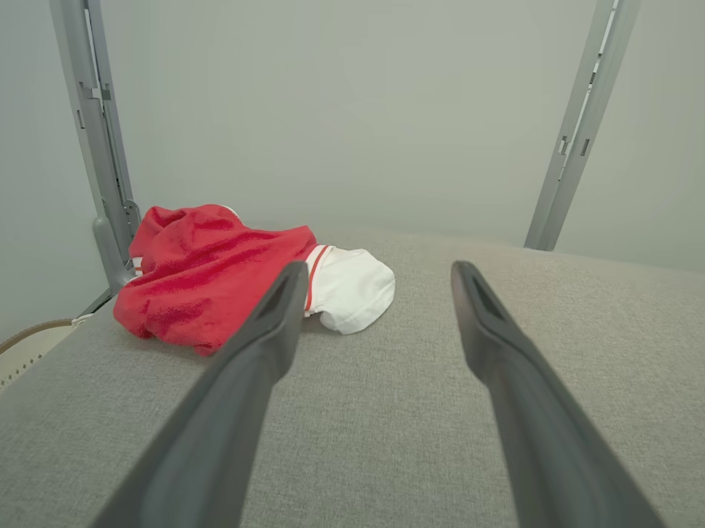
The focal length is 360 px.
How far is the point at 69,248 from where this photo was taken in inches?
27.30

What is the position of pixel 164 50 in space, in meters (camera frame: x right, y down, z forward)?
(-0.386, -0.439, 0.724)

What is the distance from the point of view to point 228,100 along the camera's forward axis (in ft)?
2.498

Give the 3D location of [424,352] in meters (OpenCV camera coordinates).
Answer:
(0.062, 0.076, 0.307)

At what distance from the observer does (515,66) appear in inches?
26.17

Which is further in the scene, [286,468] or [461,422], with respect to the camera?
[461,422]

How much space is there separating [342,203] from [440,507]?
0.697 m

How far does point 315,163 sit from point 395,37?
0.300 m

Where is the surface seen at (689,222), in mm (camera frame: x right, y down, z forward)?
(764, -93, 755)

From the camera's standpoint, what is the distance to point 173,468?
5.6 cm

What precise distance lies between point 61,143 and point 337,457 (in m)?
0.749

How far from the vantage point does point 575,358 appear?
0.308 meters

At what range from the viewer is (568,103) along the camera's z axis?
68.4cm

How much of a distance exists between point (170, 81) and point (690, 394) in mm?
959

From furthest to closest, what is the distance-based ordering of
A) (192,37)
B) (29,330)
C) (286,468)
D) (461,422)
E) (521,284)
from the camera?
(192,37) → (29,330) → (521,284) → (461,422) → (286,468)

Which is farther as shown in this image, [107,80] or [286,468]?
[107,80]

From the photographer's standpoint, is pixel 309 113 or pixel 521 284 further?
pixel 309 113

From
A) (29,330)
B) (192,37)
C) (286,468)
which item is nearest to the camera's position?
(286,468)

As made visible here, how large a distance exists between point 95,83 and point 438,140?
726 millimetres

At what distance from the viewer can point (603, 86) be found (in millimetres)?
658

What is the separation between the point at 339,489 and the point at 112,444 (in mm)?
147

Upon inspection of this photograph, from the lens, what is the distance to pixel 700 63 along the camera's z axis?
0.613 meters

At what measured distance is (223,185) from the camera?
0.856m
